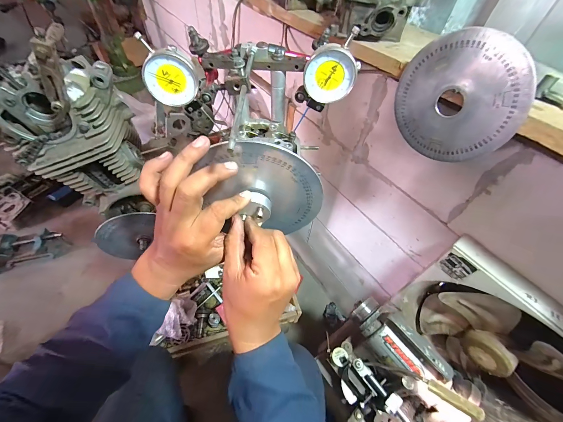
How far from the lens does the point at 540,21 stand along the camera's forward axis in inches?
14.59

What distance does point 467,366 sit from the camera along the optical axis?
1.994 ft

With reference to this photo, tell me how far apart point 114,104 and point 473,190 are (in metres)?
0.638

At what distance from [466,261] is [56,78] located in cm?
70.0

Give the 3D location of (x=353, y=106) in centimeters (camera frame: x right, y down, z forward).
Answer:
(17.2, -25.0, 58.1)

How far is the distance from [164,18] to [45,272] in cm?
167.4

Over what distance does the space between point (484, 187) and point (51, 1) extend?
2.216m

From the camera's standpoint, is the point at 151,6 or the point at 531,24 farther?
the point at 151,6

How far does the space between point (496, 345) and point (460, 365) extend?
181 millimetres

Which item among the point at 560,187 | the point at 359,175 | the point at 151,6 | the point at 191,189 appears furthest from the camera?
the point at 151,6

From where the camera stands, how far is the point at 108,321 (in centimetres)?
26.8

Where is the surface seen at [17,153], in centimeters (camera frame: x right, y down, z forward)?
(-39.1, -8.6, 36.0)

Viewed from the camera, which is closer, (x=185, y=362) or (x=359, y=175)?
(x=359, y=175)

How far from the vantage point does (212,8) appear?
0.970 meters

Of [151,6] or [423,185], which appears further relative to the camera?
[151,6]

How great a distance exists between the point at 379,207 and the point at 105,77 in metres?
0.627

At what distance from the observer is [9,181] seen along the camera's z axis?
1.420 metres

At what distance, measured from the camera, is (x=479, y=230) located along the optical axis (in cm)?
46.4

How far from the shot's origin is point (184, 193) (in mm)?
212

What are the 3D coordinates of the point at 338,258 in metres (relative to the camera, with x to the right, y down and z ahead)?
(0.227, 0.189, 0.969)

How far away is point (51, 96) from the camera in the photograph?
318mm

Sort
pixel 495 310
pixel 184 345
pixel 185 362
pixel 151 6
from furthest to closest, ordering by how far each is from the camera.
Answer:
pixel 151 6 > pixel 185 362 > pixel 184 345 > pixel 495 310

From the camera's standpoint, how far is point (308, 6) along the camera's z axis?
520mm
